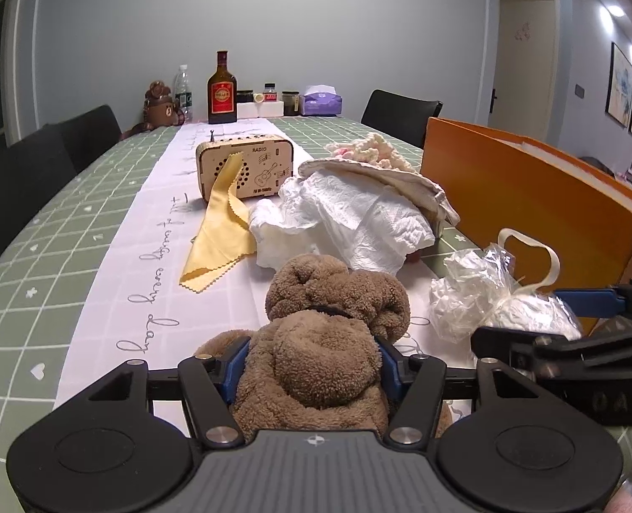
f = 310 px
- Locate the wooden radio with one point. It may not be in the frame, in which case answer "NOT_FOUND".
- (247, 167)
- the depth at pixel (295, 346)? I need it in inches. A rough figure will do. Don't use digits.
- Four inches
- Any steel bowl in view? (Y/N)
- N
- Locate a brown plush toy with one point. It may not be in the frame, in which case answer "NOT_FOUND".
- (326, 346)
